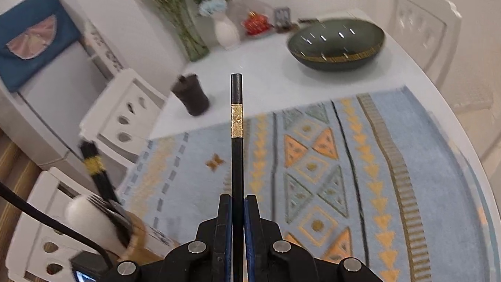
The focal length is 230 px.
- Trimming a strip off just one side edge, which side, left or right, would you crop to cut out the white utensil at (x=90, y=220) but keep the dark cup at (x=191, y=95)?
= left
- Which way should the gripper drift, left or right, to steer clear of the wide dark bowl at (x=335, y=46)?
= left
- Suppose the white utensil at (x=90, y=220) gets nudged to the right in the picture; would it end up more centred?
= yes
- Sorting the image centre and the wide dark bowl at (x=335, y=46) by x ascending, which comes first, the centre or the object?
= the centre
